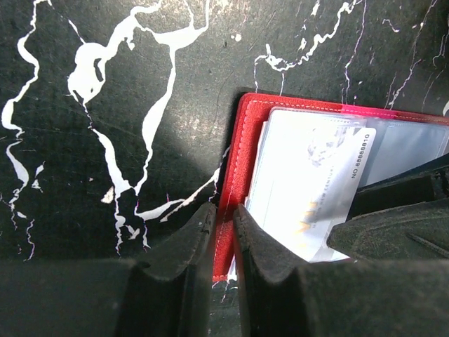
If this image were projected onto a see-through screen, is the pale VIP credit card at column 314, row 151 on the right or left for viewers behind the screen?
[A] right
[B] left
B

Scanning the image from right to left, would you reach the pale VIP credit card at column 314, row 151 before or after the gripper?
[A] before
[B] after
A

